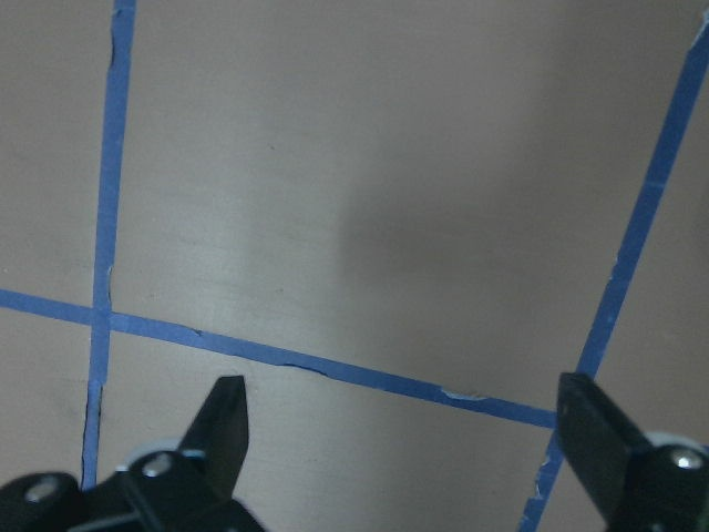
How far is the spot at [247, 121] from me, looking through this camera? 232 mm
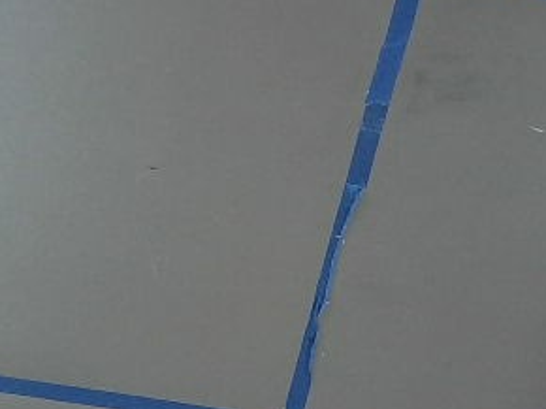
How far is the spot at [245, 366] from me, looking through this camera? 440 mm
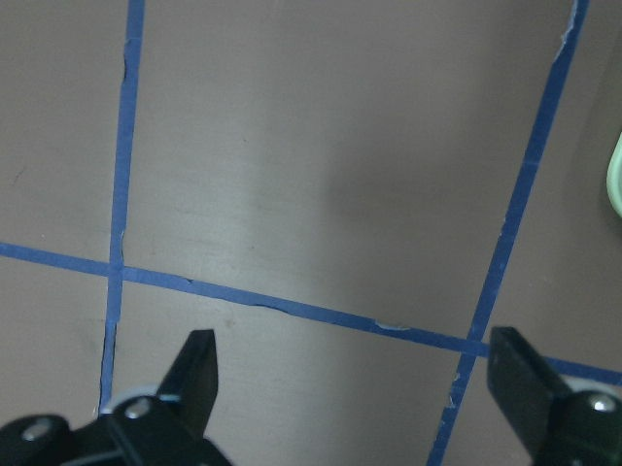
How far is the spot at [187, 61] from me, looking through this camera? 266 mm
